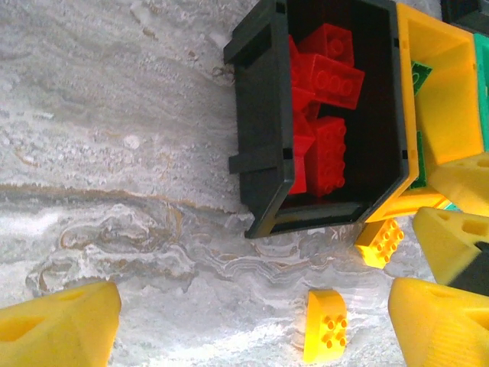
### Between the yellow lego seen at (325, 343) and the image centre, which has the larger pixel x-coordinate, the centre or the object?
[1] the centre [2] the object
[2] the object

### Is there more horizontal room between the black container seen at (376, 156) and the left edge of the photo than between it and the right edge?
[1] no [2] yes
[2] yes

